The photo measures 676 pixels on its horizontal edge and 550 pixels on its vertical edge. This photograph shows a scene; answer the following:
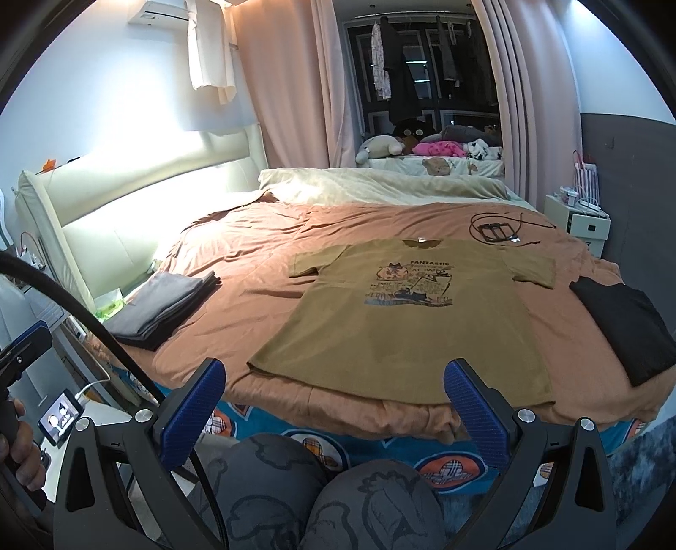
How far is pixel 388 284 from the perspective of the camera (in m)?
0.62

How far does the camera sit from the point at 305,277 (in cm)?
70.8

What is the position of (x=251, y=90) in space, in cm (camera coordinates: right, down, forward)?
(-66.2, -154.9, 160.9)

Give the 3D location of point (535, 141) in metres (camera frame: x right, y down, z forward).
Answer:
(1.387, -1.033, 1.283)

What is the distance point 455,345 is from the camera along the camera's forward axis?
41.0 centimetres

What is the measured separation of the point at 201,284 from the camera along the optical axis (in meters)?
0.68

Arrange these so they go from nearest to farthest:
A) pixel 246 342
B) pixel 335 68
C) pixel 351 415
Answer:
pixel 351 415 → pixel 246 342 → pixel 335 68

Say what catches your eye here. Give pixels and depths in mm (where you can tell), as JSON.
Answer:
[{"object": "rust-coloured duvet", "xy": [254, 262]}, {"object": "dark folded garment", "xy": [625, 326]}, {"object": "olive T-shirt", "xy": [406, 322], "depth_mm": 485}]

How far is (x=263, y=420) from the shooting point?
440 mm

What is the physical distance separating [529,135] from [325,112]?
149.0cm

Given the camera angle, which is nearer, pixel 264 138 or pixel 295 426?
pixel 295 426

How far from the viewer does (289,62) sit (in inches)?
57.96

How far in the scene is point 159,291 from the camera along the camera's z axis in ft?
2.16

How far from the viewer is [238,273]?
78.6 cm

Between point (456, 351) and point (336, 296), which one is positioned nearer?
point (456, 351)

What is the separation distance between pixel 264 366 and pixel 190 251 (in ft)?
2.32

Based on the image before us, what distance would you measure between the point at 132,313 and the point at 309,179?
1.23 m

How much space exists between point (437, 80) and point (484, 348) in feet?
8.83
